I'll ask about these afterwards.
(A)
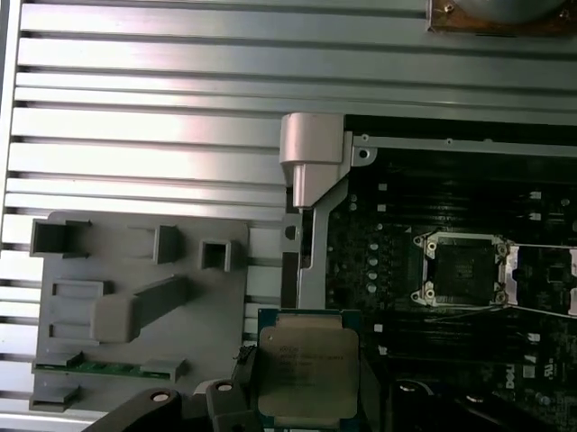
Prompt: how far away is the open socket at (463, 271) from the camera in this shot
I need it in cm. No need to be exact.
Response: Maybe 35 cm.

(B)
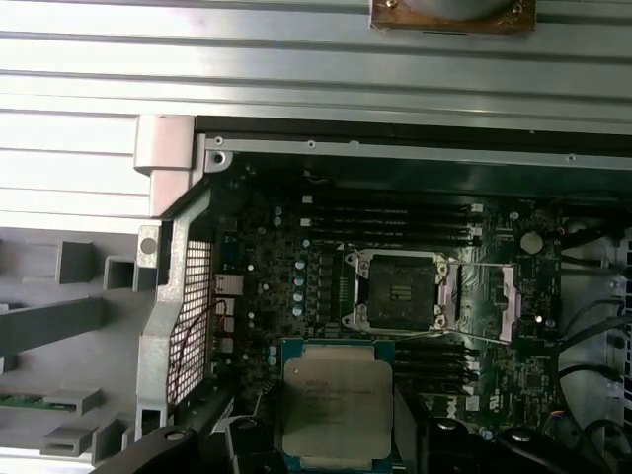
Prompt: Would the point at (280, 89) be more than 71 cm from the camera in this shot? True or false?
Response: False

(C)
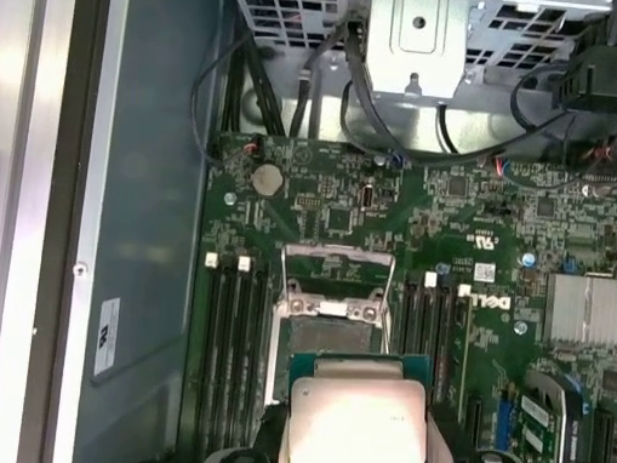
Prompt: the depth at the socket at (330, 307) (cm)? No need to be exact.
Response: Approximately 30 cm.

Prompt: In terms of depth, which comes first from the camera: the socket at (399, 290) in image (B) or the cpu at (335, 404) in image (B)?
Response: The nearer one is the cpu.

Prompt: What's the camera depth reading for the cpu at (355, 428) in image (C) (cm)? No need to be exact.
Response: That's 15 cm.

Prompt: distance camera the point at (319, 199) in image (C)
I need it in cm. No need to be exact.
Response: Estimated at 31 cm.

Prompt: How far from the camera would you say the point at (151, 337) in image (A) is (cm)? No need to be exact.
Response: The depth is 37 cm.

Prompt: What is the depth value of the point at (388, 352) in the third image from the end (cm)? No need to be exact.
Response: Somewhere near 35 cm.

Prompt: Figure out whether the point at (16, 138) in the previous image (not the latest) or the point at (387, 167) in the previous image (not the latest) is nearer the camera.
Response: That would be the point at (387, 167) in the previous image (not the latest).

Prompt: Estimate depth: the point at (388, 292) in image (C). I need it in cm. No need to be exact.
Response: About 31 cm.

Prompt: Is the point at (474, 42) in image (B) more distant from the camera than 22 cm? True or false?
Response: True

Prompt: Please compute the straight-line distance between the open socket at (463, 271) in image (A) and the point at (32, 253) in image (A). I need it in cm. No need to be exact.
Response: The distance is about 42 cm.

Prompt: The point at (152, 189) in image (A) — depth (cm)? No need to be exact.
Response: 39 cm or so.

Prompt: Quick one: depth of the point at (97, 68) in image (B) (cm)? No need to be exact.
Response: That's 39 cm.

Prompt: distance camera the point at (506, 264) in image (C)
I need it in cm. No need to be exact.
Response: Its depth is about 30 cm.

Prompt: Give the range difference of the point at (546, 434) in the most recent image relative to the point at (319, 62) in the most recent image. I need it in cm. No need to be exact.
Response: Approximately -9 cm.

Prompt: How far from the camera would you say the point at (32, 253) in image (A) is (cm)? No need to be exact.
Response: The depth is 34 cm.

